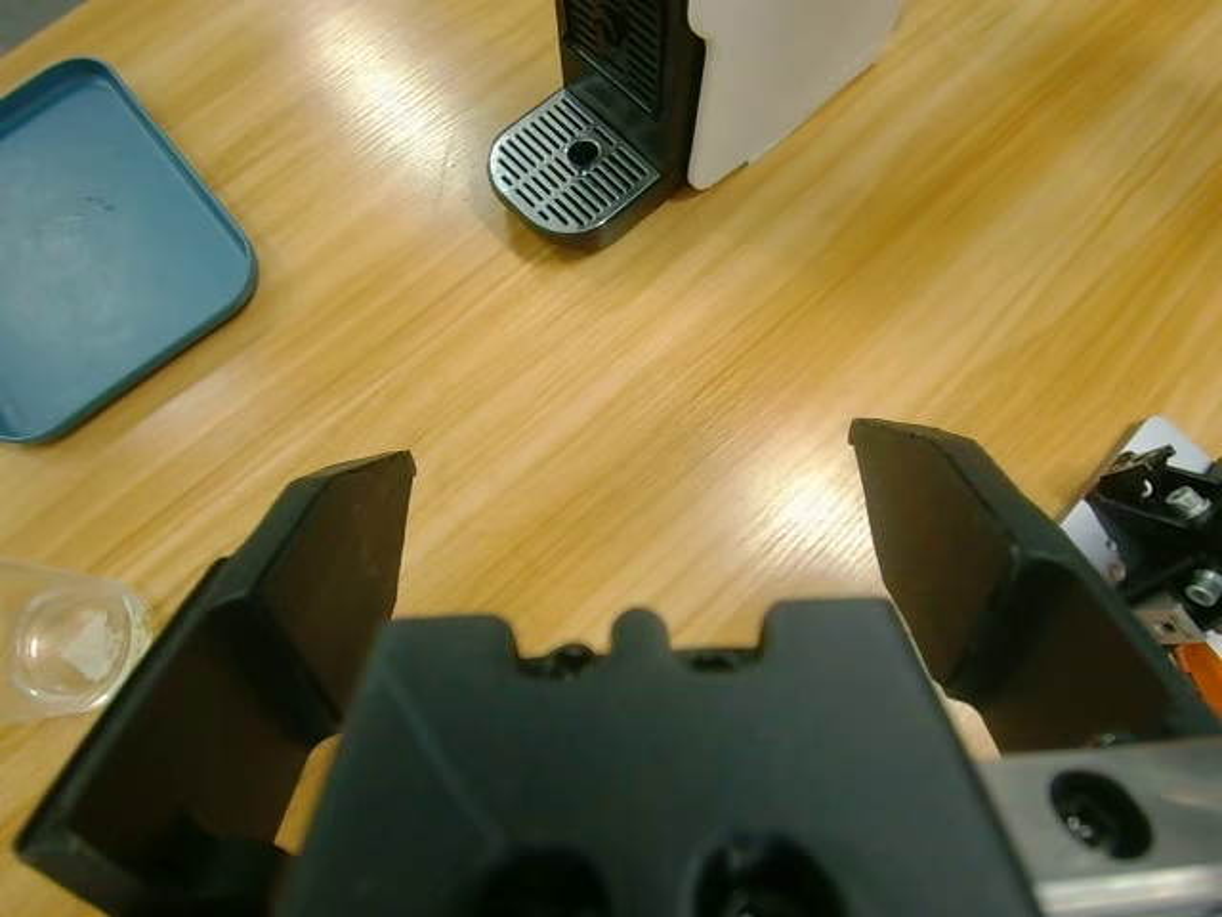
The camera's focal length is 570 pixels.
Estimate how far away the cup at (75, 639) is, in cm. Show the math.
Physical span ≈ 6.9 cm
Edge pixels: (75, 574), (75, 715)
Span in the image = 715 − 574 = 141 px
Distance = focal length × physical span ÷ span in the image = 570 × 6.9 ÷ 141 = 27.9 cm
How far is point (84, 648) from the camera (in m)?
0.270
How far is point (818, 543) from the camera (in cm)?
29.7
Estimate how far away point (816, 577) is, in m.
0.293
